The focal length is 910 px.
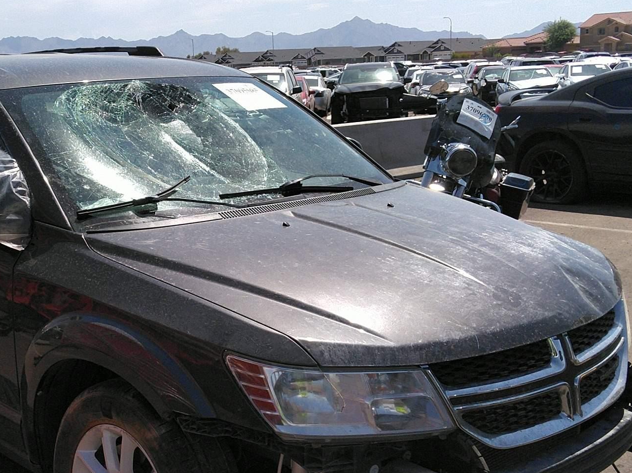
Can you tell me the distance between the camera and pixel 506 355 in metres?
2.82

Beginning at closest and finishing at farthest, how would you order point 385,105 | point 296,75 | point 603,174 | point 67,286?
1. point 67,286
2. point 603,174
3. point 385,105
4. point 296,75

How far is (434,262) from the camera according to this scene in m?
3.12

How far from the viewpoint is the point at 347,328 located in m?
2.63

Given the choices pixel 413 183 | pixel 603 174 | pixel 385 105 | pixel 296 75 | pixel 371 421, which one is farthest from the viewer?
pixel 296 75

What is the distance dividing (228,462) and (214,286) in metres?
0.54

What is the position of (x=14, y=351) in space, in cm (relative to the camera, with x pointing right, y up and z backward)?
(-112, -43, -325)

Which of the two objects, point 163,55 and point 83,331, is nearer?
point 83,331

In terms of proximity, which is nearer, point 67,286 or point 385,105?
point 67,286

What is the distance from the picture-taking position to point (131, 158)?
3.56 metres

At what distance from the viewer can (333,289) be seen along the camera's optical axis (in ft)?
9.31

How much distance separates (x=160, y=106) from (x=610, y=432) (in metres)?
2.19

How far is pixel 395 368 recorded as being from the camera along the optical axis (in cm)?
258

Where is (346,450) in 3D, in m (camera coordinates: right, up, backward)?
(0.09, -0.61, -2.58)

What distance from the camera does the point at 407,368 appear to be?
2.60 m

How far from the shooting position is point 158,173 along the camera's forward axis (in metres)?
3.55

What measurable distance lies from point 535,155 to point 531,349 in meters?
9.16

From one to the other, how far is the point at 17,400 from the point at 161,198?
944mm

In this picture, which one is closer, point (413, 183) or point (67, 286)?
point (67, 286)

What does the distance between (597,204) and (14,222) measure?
960 centimetres

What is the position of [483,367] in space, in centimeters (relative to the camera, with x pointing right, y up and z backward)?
(49, -39, -275)

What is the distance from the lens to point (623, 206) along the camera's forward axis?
37.4 ft

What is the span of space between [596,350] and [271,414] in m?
1.22
